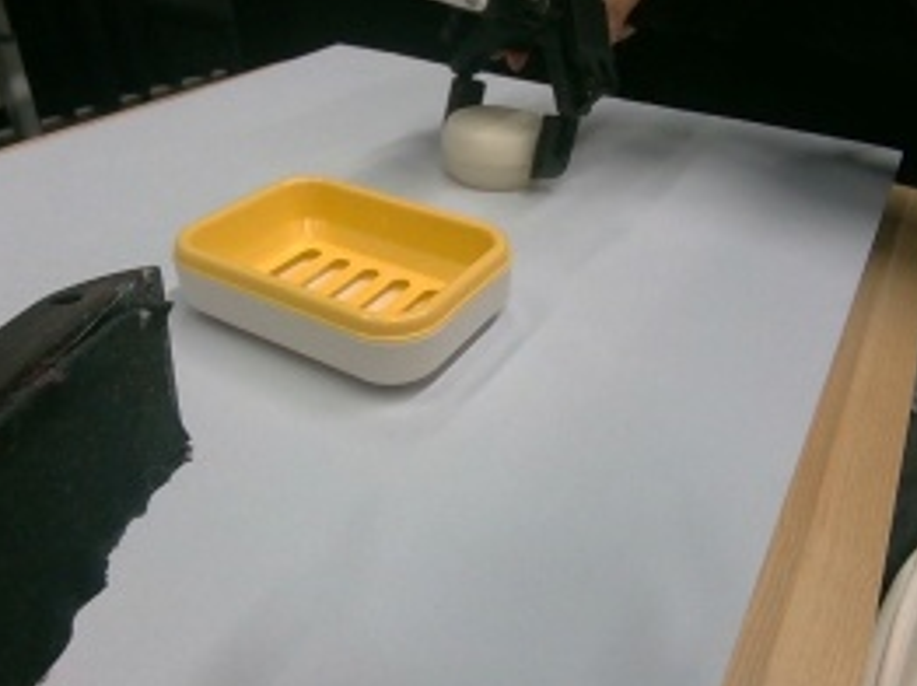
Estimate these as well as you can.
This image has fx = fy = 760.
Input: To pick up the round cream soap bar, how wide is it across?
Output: It's about 2.2 inches across.
